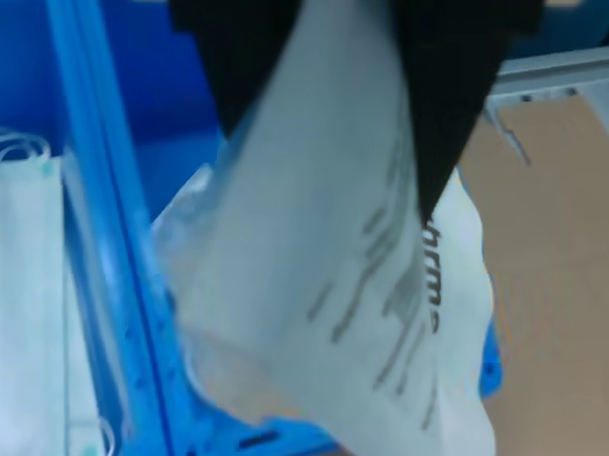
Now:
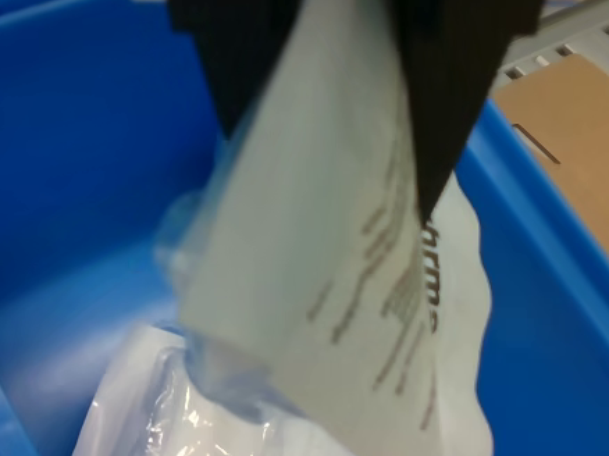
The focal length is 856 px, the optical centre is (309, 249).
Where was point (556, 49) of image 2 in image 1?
[567, 89]
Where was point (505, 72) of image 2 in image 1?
[520, 96]
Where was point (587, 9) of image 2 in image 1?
[604, 66]
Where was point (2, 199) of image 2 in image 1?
[153, 83]
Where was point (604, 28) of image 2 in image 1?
out of view
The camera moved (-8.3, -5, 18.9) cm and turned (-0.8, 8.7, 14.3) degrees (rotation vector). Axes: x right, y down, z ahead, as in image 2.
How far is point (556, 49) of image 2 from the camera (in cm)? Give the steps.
Same point in image 1: (567, 89)
Lens distortion: small
Without the rotation = (567, 89) rotated by (0.8, -8.7, -14.3) degrees = (385, 40)
Parallax in x = 385 - 556 = -171 px
Pixels from centre = 385 - 309 = 76 px
Depth = (focal length · move right - pixels from centre · move ahead) / parallax = (856 · (-8.3) - 76 · 18.9) / (-171) = (-7104.8 - 1436.4) / (-171) = -8541.2 / (-171) = 49.9 cm
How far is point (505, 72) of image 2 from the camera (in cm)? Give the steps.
Same point in image 1: (520, 96)
Lens distortion: small
Without the rotation = (520, 96) rotated by (0.8, -8.7, -14.3) degrees = (343, 57)
Parallax in x = 343 - 505 = -162 px
Pixels from centre = 343 - 309 = 34 px
Depth = (focal length · move right - pixels from centre · move ahead) / parallax = (856 · (-8.3) - 34 · 18.9) / (-162) = (-7104.8 - 642.6) / (-162) = -7747.4 / (-162) = 47.8 cm
